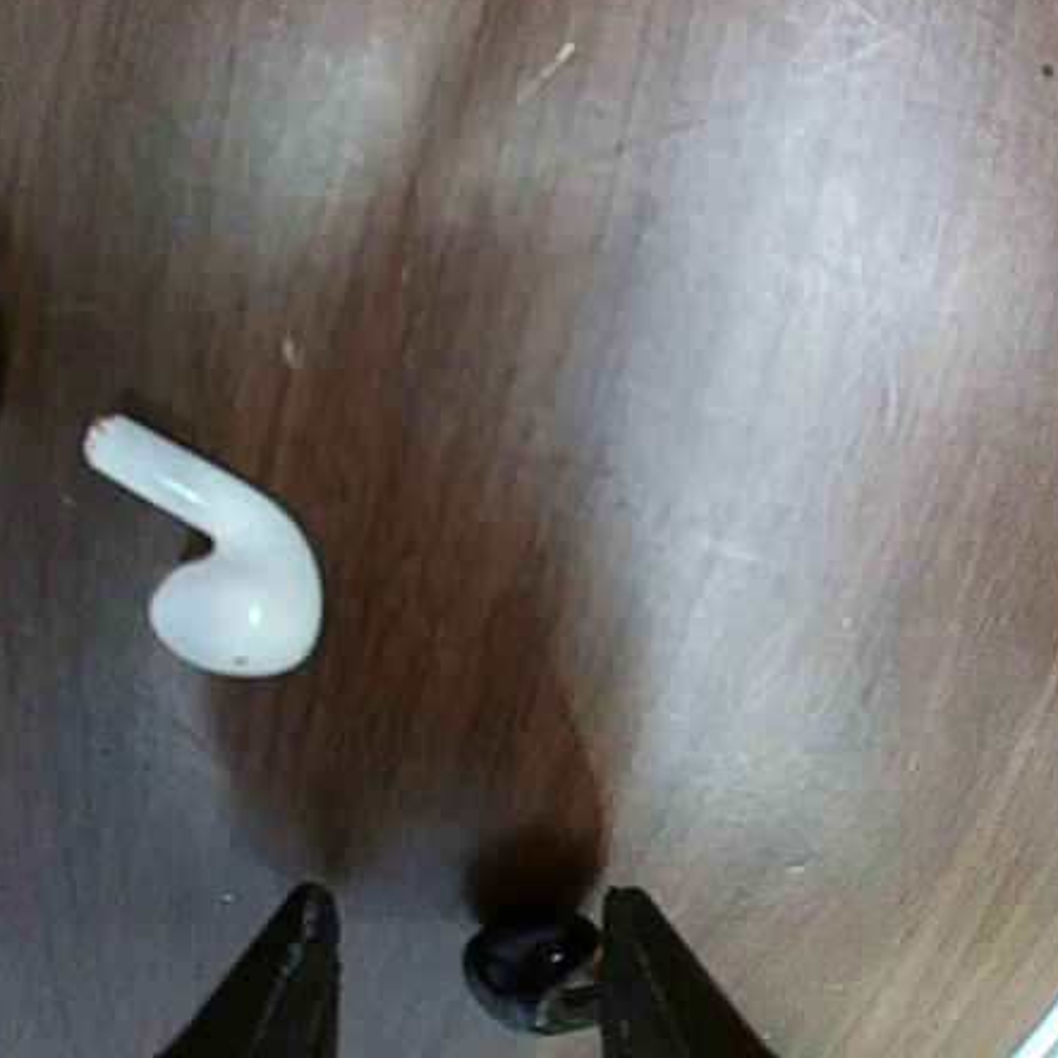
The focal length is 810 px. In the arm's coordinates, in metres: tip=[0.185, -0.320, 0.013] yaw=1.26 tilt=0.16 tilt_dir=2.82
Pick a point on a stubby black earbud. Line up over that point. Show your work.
Stubby black earbud: at (534, 968)
Spot straight below the gripper: (469, 890)
Offset right in the picture ≈ 0.008 m
Offset up in the picture ≈ -0.005 m
Picture right, in the arm's axes = (cos(yaw), sin(yaw)) = (cos(1.26), sin(1.26)) = (0.306, 0.952)
Picture up, in the arm's axes = (-sin(yaw), cos(yaw)) = (-0.952, 0.306)
Move = offset right · picture right + offset up · picture up = 0.008 · (0.306, 0.952) + (-0.005) · (-0.952, 0.306) = (0.007, 0.006) m
Goal = tip + move = (0.185, -0.320) + (0.007, 0.006) = (0.192, -0.314) m
Distance to move = √(0.007² + 0.006²) = 0.009 m
Lined up already (within 0.02 m)? 0.009 < 0.02, so yes
